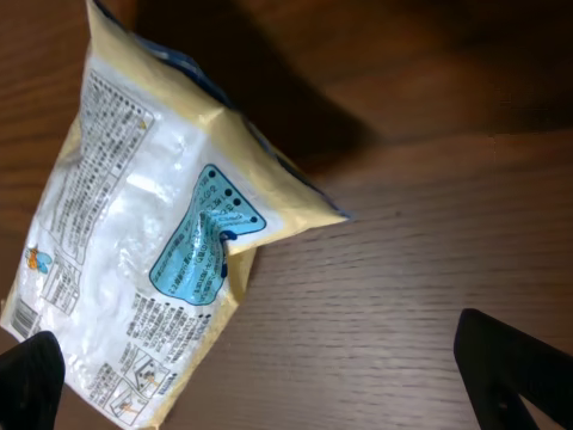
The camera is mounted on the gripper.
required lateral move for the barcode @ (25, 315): left
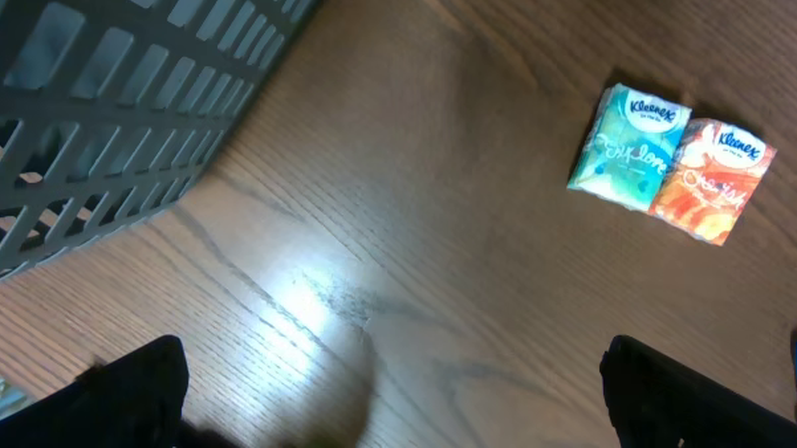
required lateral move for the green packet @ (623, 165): right
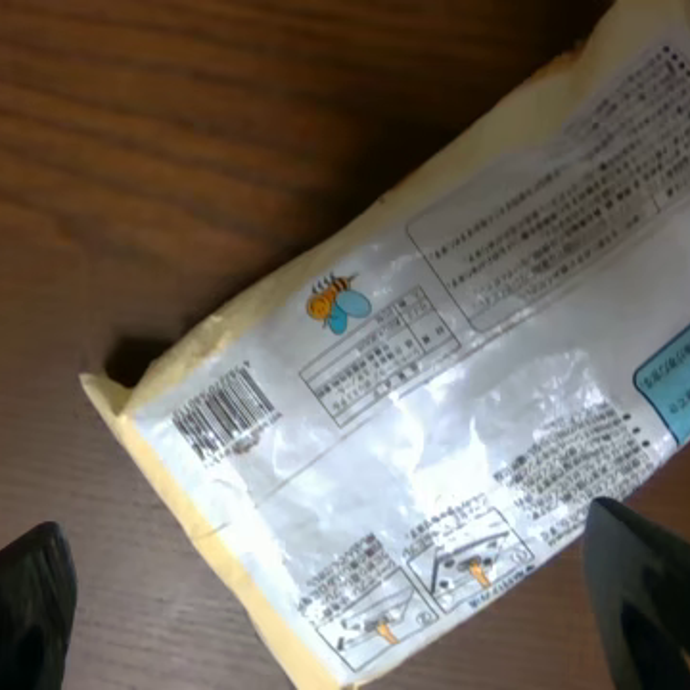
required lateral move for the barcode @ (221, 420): left
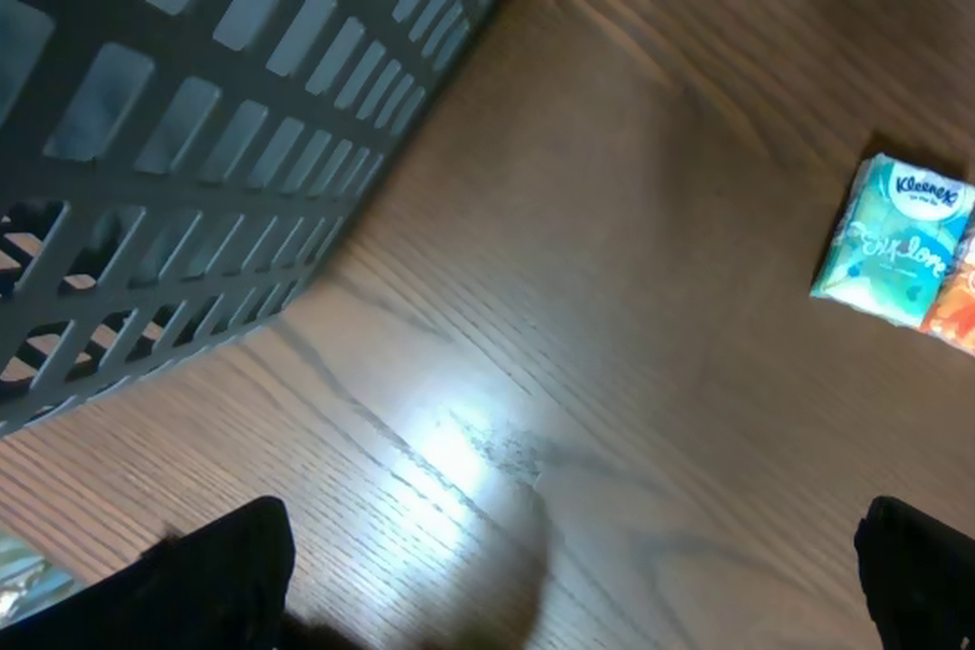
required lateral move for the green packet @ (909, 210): right
